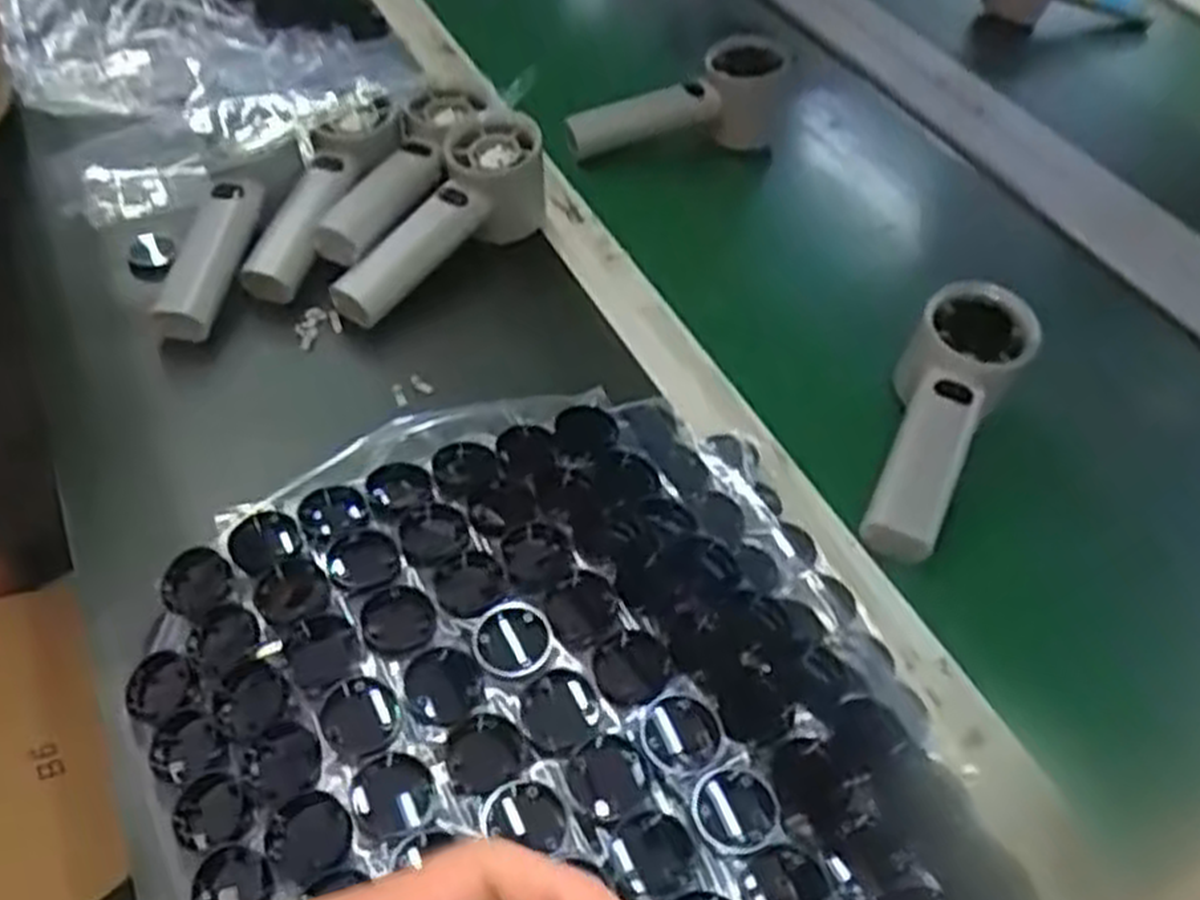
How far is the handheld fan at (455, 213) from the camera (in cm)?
60.8
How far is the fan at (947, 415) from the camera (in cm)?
51.6
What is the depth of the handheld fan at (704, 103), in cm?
71.3
